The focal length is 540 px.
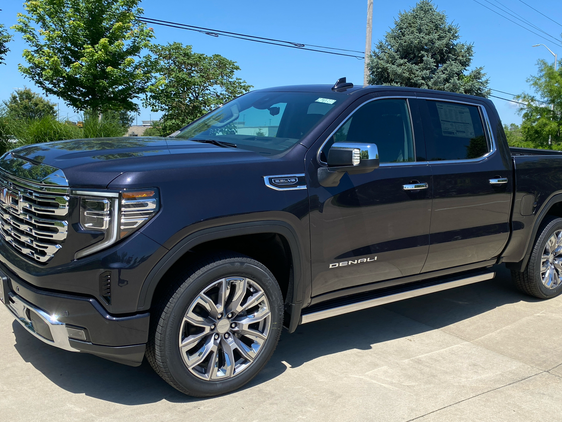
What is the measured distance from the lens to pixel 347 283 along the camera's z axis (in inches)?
156

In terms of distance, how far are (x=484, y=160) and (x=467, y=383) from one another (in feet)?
6.63

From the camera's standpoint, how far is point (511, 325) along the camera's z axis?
4989 millimetres

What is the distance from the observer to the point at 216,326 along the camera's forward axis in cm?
334

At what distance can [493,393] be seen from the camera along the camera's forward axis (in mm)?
3610

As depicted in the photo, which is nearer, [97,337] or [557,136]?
[97,337]

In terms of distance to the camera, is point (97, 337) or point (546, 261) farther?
point (546, 261)

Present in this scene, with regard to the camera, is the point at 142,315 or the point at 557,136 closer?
the point at 142,315

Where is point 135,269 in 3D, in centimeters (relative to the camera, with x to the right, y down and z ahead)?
(-78, 31, 297)

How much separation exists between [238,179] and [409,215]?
60.4 inches

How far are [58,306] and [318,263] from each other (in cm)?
163

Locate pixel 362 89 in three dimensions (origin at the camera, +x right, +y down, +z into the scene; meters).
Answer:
(0.62, -0.92, 4.11)

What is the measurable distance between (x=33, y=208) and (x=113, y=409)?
1277 mm

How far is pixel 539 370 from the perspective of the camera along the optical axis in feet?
13.1

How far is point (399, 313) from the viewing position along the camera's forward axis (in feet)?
17.1

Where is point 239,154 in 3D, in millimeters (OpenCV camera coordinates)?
(-267, -370, 3547)

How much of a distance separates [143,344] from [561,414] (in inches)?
102

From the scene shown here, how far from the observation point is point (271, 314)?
353cm

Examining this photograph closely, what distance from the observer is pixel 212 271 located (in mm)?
3222

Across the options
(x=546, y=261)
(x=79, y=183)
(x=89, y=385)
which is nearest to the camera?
(x=79, y=183)

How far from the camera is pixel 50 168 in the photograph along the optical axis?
3188 mm

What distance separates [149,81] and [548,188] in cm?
1298

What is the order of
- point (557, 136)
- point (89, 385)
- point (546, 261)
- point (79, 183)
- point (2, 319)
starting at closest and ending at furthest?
1. point (79, 183)
2. point (89, 385)
3. point (2, 319)
4. point (546, 261)
5. point (557, 136)
